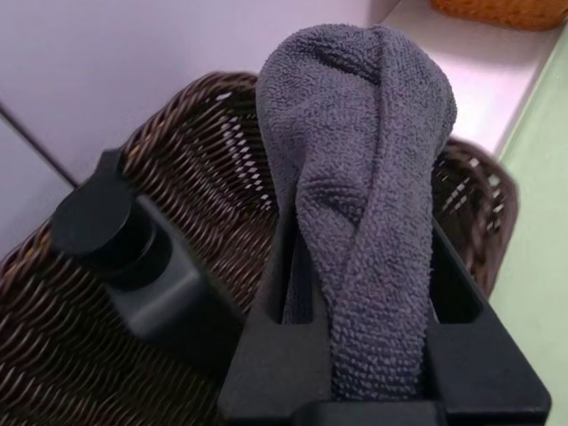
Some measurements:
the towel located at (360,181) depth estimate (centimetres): 9.5
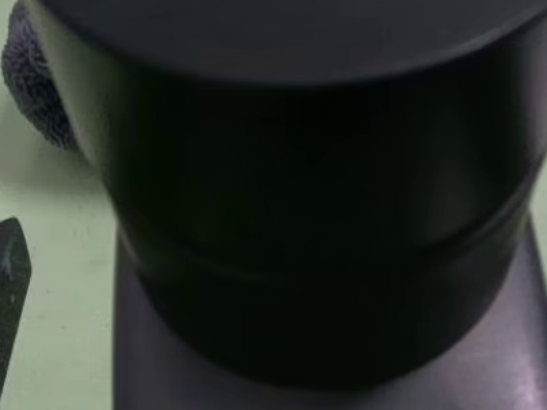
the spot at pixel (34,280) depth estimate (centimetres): 19.1
